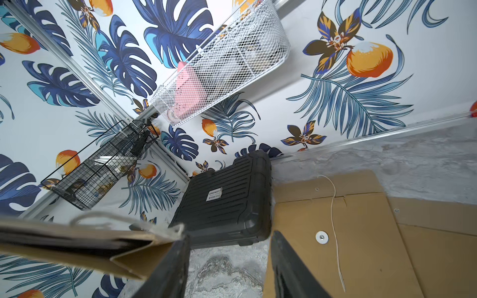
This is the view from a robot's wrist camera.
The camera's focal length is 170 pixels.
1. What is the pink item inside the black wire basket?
The pink item is in the white basket.
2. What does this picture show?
A tilted view of a black case and flattened cardboard on a grey surface, with wire baskets against a wall covered in a leaf and fruit pattern.
3. Relative to the gripper, how far over to the left or right is the black case near (226, 201)?
Left 1.6 cm
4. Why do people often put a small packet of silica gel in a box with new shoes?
It absorbs moisture and helps keep the shoes dry.
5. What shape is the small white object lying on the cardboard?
It is round, with a dark spot in the middle.
6. How far forward must the end effector still travel before its fingertips come level with the black case near (226, 201)?
31.4 cm
